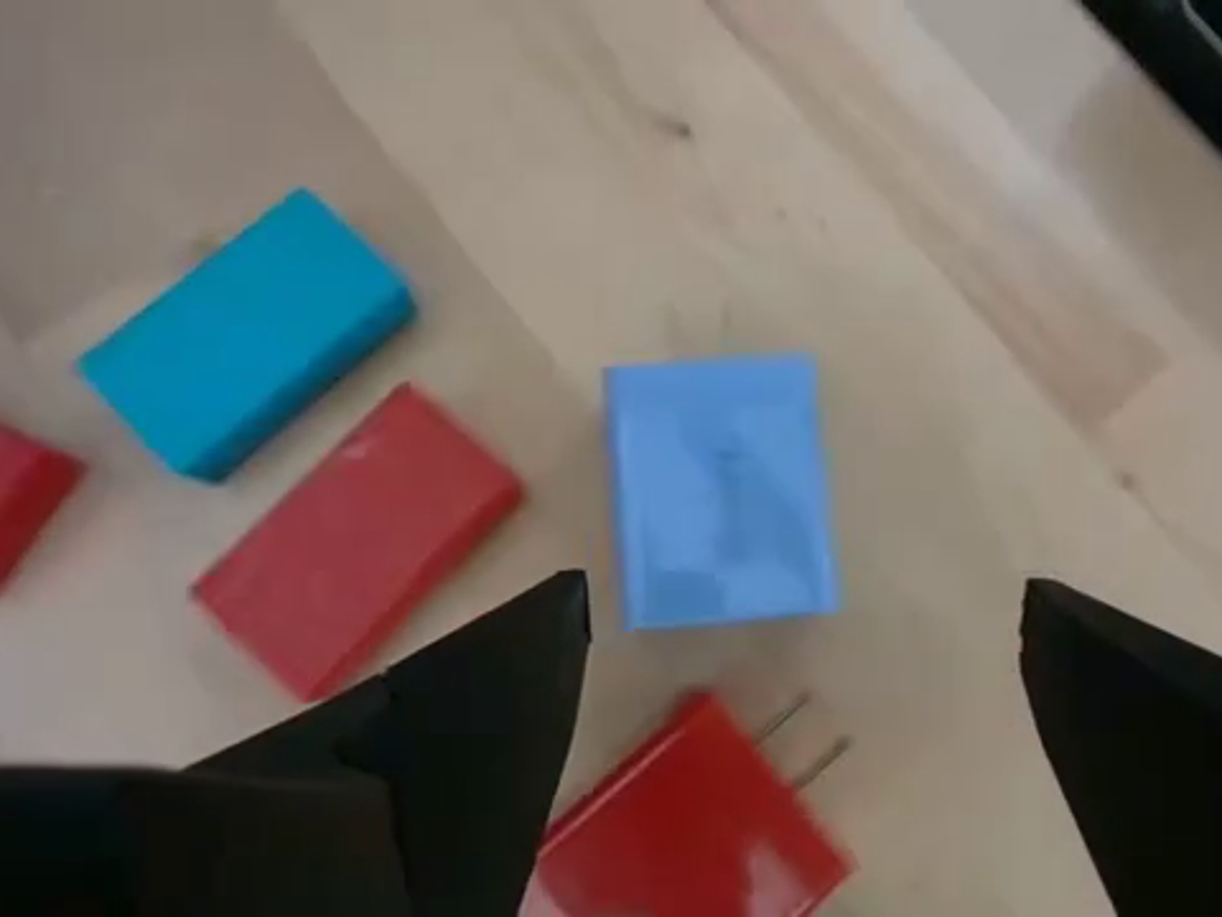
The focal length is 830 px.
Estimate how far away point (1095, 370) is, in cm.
22.0
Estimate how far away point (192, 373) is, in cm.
17.6
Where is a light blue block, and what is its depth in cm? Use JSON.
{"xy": [232, 352], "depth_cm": 17.8}
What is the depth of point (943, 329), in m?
0.218
